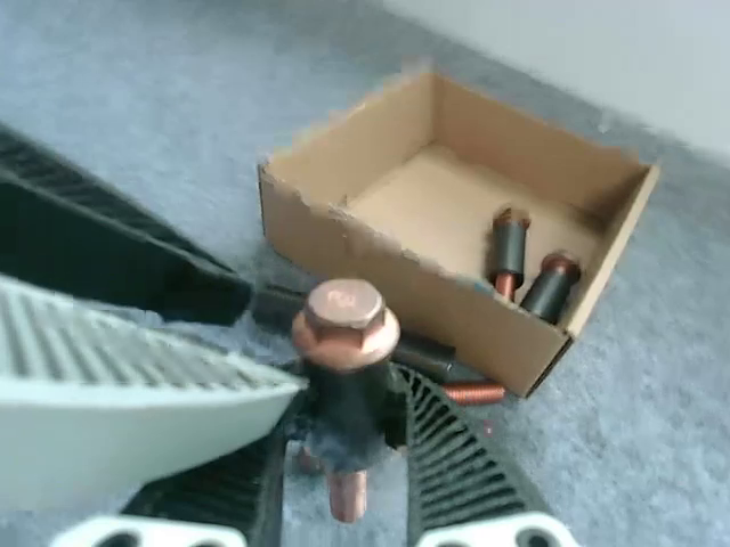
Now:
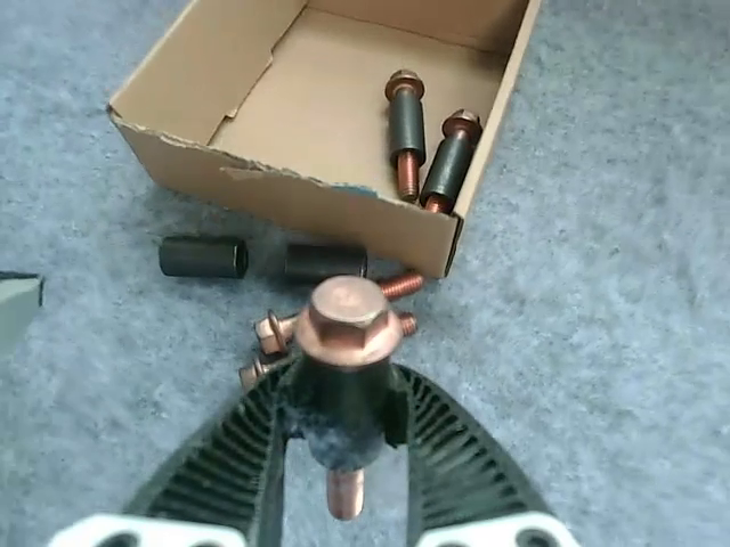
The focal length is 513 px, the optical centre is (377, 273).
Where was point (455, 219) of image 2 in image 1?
[564, 336]
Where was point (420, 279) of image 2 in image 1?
[502, 392]
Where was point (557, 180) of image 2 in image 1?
[642, 341]
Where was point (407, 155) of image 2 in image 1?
[507, 275]
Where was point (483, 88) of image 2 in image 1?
[583, 240]
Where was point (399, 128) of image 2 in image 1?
[502, 250]
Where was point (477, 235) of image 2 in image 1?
[560, 369]
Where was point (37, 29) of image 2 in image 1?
[198, 94]
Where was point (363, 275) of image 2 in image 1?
[448, 369]
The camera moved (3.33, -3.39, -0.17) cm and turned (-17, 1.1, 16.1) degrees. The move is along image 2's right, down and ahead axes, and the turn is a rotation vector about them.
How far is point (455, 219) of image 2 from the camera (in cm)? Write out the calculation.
Match in image 1: (564, 336)
Lens distortion: small
With the camera's turn undone = (564, 336) rotated by (17, -1.1, -16.1) degrees = (546, 130)
Disparity in x = 546 - 455 = 91 px
Pixels from centre = 546 - 377 = 169 px
Depth = (focal length · move right - pixels from centre · move ahead) / disparity = (513 · 3.33 - 169 · (-0.17)) / 91 = (1708.29 - (-28.73)) / 91 = 1737.02 / 91 = 19.1 cm
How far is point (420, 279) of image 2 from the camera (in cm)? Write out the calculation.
Match in image 1: (502, 392)
Lens distortion: small
With the camera's turn undone = (502, 392) rotated by (17, -1.1, -16.1) degrees = (496, 202)
Disparity in y = 202 - 279 = -77 px
Pixels from centre = 202 - 273 = -71 px
Depth = (focal length · move down - pixels from centre · move ahead) / disparity = (513 · (-3.39) - (-71) · (-0.17)) / (-77) = (-1739.07 - 12.07) / (-77) = -1751.14 / (-77) = 22.7 cm
